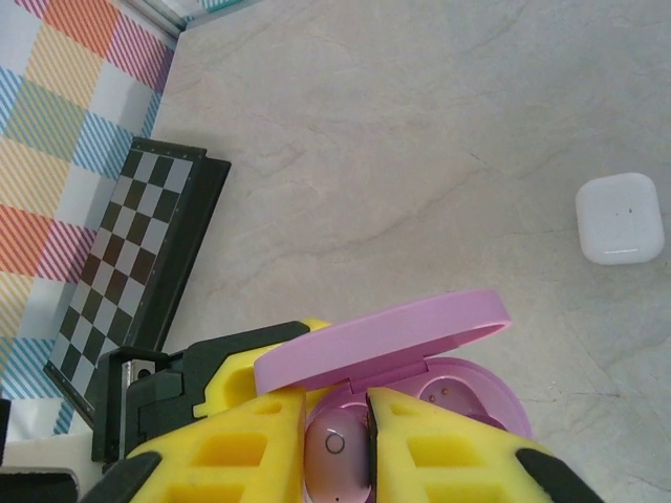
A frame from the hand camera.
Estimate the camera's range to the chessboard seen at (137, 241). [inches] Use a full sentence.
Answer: Along the camera's viewing axis, the chessboard seen at (137, 241) is 20.5 in out.
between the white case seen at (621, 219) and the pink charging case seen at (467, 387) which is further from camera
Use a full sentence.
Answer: As for the white case seen at (621, 219) and the pink charging case seen at (467, 387), the farther away is the white case.
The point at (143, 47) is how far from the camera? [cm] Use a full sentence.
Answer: The z-distance from the camera to the point at (143, 47) is 69.5 cm.
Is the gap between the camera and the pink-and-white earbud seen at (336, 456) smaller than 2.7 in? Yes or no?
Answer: no
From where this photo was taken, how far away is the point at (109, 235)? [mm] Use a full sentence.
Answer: The distance between the lens and the point at (109, 235) is 564 mm.
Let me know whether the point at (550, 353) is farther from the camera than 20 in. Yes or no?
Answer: no
